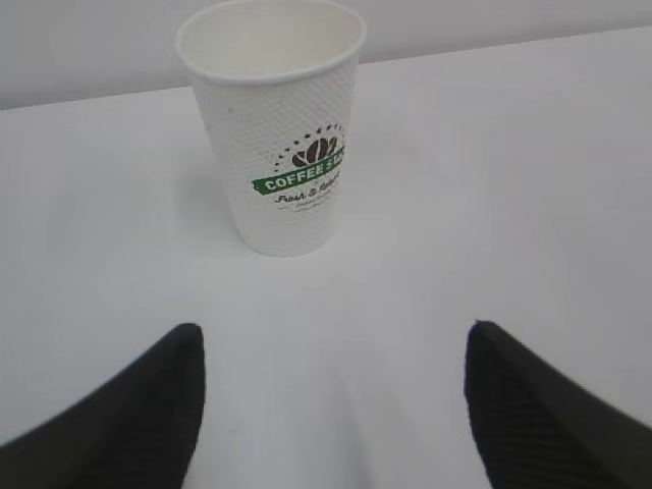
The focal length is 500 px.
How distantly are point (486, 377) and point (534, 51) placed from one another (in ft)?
1.542

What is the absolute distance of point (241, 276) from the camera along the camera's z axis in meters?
0.279

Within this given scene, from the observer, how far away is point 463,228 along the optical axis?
0.308m

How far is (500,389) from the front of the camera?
96 millimetres

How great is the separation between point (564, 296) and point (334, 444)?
0.146 meters

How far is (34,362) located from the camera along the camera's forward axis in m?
0.239

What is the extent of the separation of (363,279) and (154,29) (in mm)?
289

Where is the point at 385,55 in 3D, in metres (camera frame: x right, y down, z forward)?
(0.059, -0.171, 0.500)

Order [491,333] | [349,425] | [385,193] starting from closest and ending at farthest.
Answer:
[491,333], [349,425], [385,193]

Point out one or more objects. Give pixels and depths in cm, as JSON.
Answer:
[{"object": "paper cup", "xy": [280, 153], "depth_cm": 23.0}]

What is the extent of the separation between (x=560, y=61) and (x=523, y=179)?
0.202 m

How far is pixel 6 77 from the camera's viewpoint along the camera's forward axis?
1.351 ft

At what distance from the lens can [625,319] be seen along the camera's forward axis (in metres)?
0.257

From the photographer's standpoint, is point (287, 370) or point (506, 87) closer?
point (287, 370)

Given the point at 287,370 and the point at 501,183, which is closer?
the point at 287,370

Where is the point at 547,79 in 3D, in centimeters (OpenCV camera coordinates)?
(19.6, -13.2, 44.9)

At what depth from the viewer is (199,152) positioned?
36.7cm

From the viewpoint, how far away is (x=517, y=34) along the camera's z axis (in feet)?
1.736
